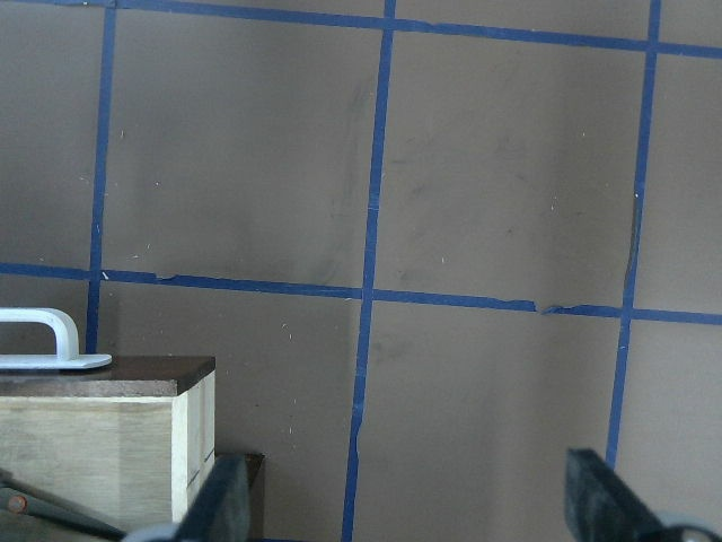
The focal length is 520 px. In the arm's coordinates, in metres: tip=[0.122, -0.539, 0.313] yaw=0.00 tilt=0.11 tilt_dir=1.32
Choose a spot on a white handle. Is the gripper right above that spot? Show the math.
White handle: at (56, 318)
Going straight down, the gripper lands at: (370, 337)
Gap right in the picture ≈ -0.214 m
Gap up in the picture ≈ 0.032 m
Picture right, in the arm's axes = (cos(yaw), sin(yaw)) = (cos(0.00), sin(0.00)) = (1.000, 0.000)
Picture up, in the arm's axes = (-sin(yaw), cos(yaw)) = (0.000, 1.000)
Move = gap right · picture right + gap up · picture up = -0.214 · (1.000, 0.000) + 0.032 · (0.000, 1.000) = (-0.214, 0.032) m
Target = tip + move = (0.122, -0.539) + (-0.214, 0.032) = (-0.092, -0.507) m
Length of the move = √((-0.214)² + 0.032²) = 0.216 m
Lined up (within 0.02 m)? 0.216 ≥ 0.02, so no
